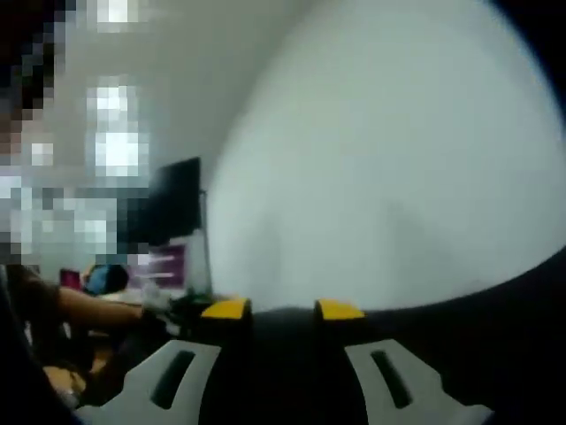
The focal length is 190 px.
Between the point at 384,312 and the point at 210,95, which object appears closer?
the point at 384,312

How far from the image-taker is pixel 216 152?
2.010 meters

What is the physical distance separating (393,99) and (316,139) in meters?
0.358

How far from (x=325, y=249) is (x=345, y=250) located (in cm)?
9.6

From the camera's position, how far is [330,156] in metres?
0.644

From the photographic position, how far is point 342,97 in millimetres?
569

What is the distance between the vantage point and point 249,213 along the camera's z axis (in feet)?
4.057

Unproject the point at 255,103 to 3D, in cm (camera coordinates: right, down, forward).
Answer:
(-21.5, -83.3, 122.1)

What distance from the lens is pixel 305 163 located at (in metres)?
0.761

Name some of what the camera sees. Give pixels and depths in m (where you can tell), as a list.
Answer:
- dark monitor (177, 204): 0.767 m
- cluttered desk (159, 292)

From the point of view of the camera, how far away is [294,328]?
47.5cm

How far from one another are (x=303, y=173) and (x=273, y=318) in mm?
600

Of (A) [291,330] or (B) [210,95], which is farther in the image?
(B) [210,95]

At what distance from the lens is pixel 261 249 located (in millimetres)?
1104

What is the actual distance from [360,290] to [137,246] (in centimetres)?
105.6

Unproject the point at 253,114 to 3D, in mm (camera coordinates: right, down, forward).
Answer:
(-223, -732, 1231)

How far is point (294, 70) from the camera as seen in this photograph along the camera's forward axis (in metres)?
0.812

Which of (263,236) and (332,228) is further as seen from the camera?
(263,236)
